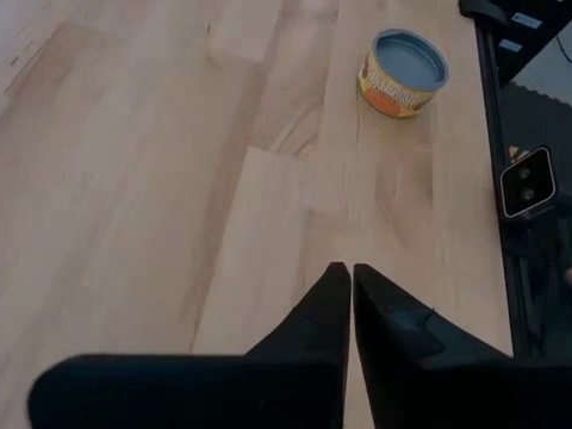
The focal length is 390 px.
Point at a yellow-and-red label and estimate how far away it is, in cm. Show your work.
Location: (396, 100)
Endpoints: (359, 70), (421, 110)
Size in the image = √((421 - 359)² + (110 - 70)²) = 74 px
True size ≈ 5.9 cm
Depth = focal length × true size / size in the image = 390 × 5.9 / 74 = 31.1 cm
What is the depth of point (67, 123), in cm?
23.1
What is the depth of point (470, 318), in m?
0.26
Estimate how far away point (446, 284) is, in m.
0.26
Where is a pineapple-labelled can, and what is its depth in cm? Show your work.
Location: (404, 67)
Endpoints: (372, 49), (429, 99)
Size in the image = √((429 - 372)² + (99 - 49)²) = 76 px
True size ≈ 5.8 cm
Depth = focal length × true size / size in the image = 390 × 5.8 / 76 = 29.8 cm
